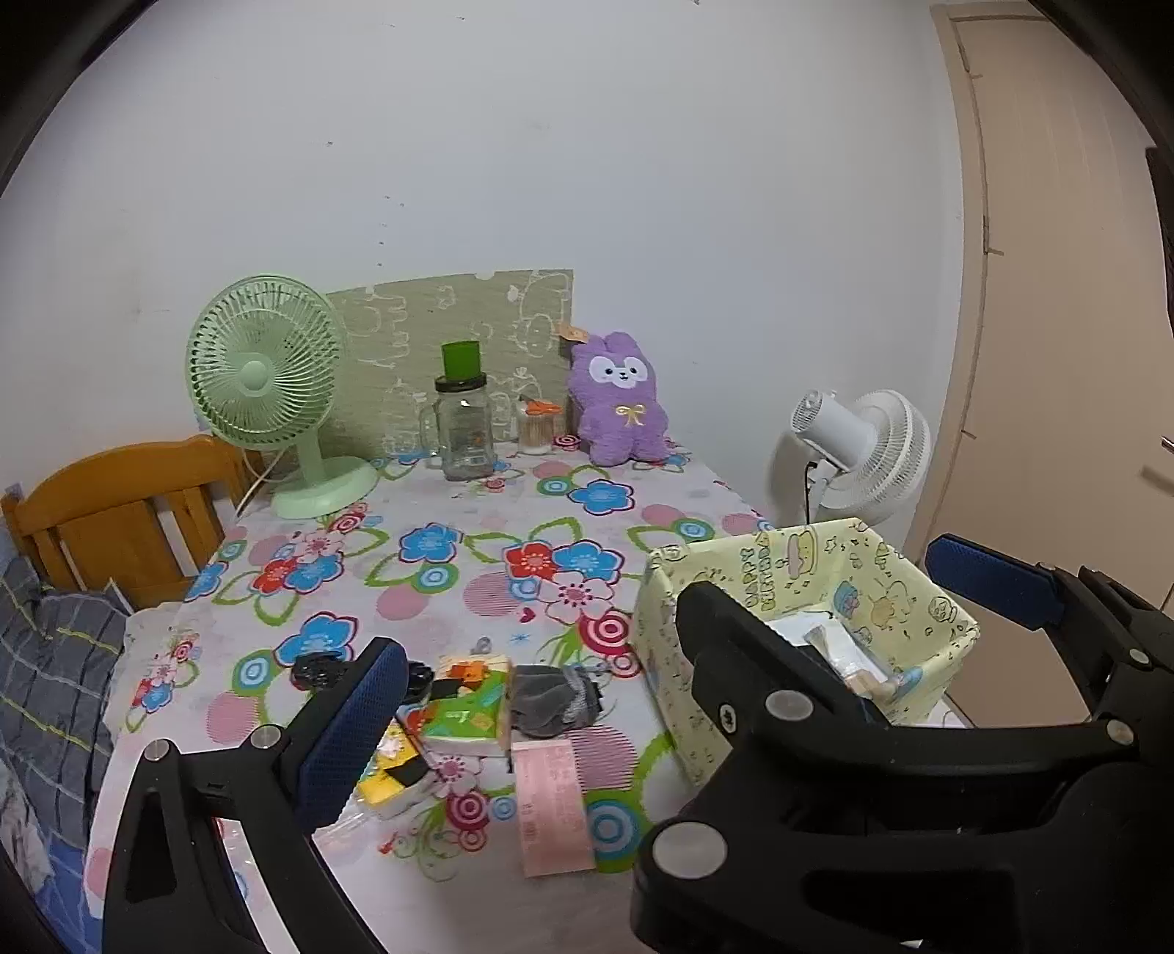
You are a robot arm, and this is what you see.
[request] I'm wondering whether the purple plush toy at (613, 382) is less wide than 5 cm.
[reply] no
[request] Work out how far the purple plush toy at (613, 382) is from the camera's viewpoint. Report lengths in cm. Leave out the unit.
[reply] 64.2
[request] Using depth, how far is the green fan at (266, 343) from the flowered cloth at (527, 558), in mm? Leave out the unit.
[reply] 380
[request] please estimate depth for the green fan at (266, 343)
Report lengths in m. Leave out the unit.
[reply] 0.373
